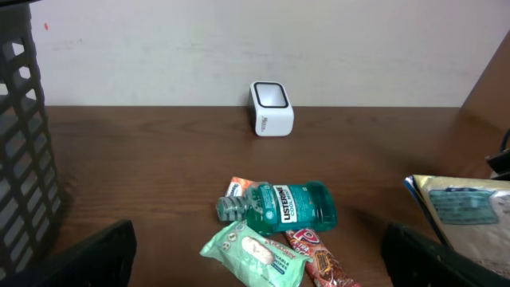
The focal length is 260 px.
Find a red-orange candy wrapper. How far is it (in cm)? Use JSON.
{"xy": [324, 270], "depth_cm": 32.8}
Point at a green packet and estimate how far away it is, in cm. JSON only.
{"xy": [263, 262], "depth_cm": 31.0}
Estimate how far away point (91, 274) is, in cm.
7.6
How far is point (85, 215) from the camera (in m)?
0.356
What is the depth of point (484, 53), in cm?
80.5
